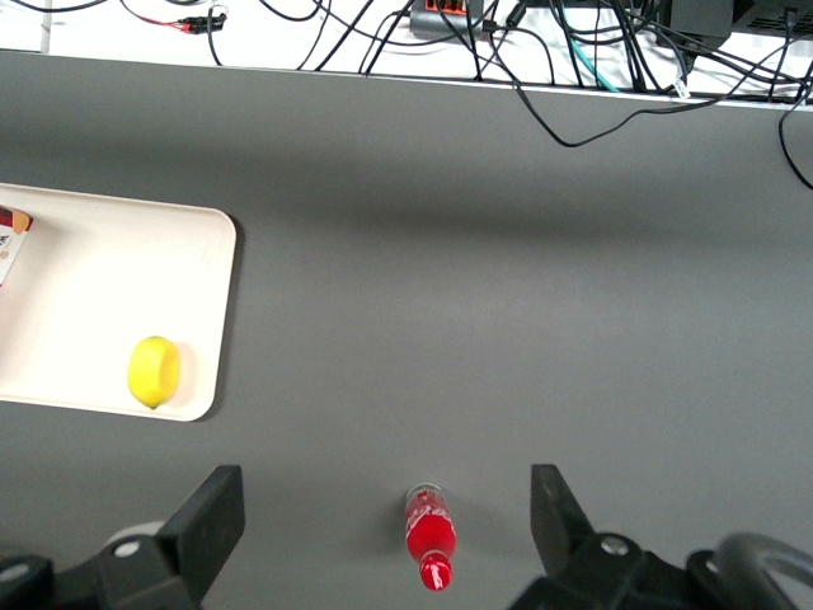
Query: What's the left/right, up/down, in/out move that gets the jaws onto the bottle at (430,530)?
Result: 26 mm to the right; 209 mm down; 302 mm forward
